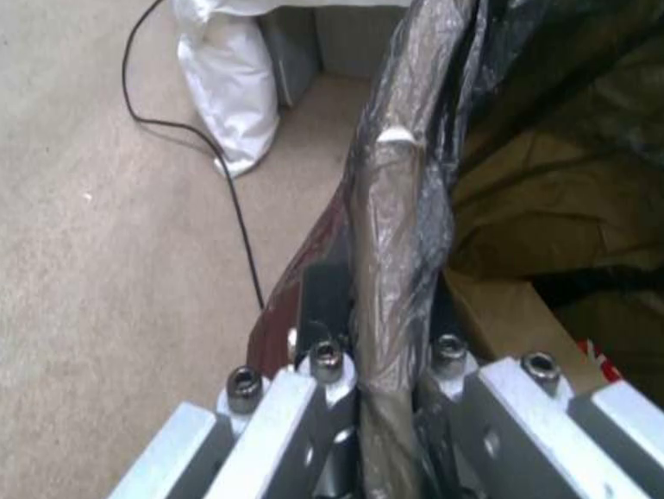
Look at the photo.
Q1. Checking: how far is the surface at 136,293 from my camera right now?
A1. 65.4 cm

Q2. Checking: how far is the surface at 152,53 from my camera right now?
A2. 95.8 cm

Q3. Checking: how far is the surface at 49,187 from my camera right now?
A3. 78.8 cm

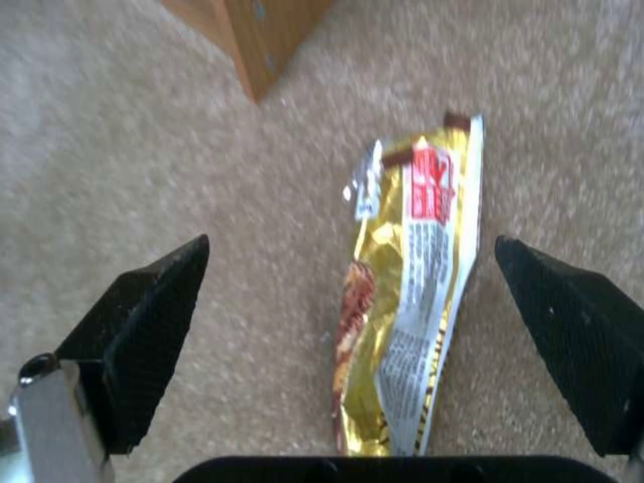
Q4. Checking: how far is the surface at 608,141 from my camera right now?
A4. 20.6 cm

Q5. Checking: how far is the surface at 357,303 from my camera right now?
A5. 16.9 cm

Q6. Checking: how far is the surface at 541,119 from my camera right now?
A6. 21.5 cm

